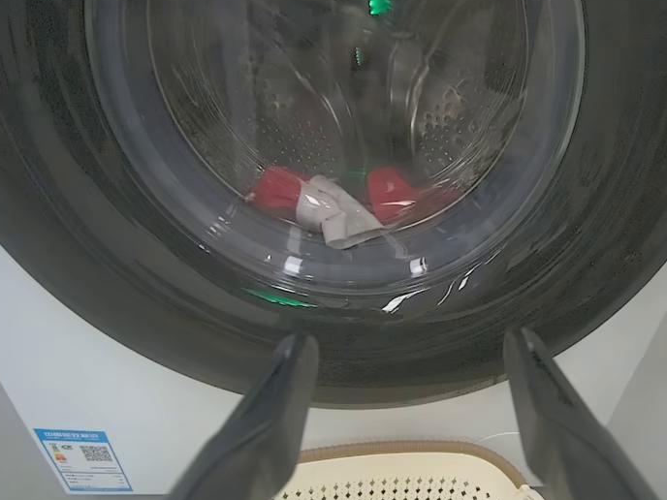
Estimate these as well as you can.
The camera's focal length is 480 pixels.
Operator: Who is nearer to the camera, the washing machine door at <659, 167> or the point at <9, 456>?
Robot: The washing machine door at <659, 167>.
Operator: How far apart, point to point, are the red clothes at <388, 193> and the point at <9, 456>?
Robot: 558 millimeters.
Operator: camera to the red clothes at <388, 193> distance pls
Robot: 416 millimeters.
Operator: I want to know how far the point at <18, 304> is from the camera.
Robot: 397 millimeters.
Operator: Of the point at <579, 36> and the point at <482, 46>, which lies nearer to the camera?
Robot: The point at <579, 36>.
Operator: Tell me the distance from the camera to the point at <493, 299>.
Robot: 338 millimeters.
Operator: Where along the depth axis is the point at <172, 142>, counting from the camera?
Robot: 372 millimeters.
